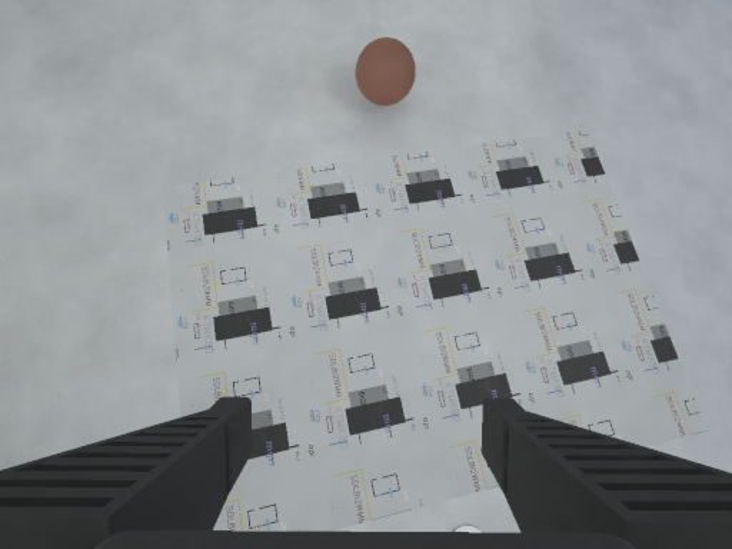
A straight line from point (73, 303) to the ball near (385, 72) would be 22.7 centimeters long.
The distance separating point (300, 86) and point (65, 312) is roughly 20.4 centimeters.
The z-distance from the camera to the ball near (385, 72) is 23.0 centimeters.
